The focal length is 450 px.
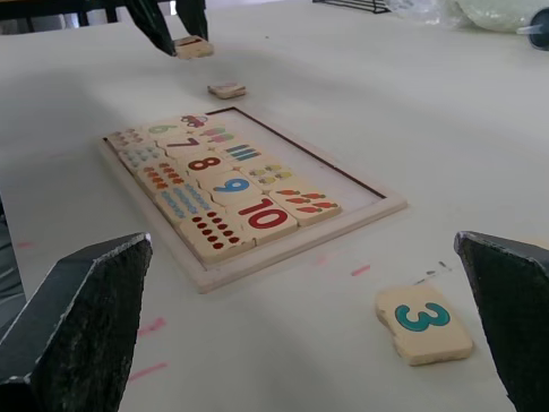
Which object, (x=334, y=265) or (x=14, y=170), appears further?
(x=14, y=170)

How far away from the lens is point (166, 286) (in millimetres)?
198

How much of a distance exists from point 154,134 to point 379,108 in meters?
0.189

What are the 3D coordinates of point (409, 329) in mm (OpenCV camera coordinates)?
(52, 48, 170)

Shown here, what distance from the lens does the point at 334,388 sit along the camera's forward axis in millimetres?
153

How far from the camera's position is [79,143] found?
33.6 centimetres

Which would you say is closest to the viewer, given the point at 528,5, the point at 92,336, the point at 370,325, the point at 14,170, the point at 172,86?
the point at 92,336

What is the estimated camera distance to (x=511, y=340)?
0.269 feet

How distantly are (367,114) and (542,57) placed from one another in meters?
0.275

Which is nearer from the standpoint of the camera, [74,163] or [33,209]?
[33,209]

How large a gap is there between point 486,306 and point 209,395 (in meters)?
0.100

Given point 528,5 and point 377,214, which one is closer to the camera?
point 377,214

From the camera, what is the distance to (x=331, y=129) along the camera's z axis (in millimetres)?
344

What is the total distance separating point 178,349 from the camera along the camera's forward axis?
0.553 feet

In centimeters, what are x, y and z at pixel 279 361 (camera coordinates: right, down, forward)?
(0.2, 5.8, 16.3)

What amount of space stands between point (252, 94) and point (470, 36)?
35.3 centimetres

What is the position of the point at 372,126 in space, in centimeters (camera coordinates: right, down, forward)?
(7.6, -6.2, 34.8)

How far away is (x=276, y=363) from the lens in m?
0.162

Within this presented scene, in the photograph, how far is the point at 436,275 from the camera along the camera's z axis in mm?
202

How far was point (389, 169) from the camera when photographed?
288 millimetres

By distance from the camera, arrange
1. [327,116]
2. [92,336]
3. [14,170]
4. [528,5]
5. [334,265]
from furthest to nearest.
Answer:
[528,5] > [327,116] > [14,170] > [334,265] > [92,336]

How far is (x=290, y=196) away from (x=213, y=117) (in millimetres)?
152
